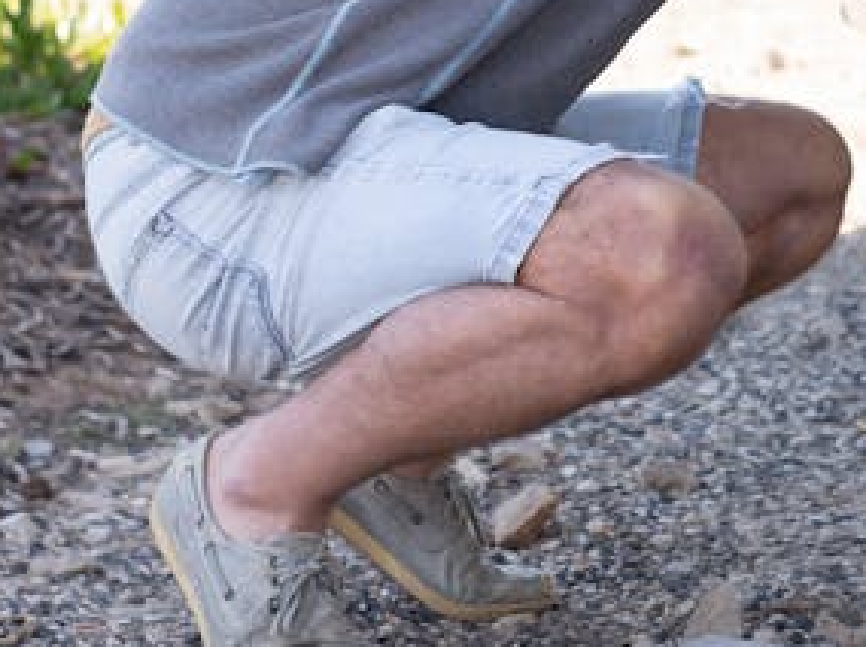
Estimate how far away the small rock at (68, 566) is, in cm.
350.9
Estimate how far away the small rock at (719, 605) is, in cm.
317.2
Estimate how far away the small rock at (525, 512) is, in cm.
354.7
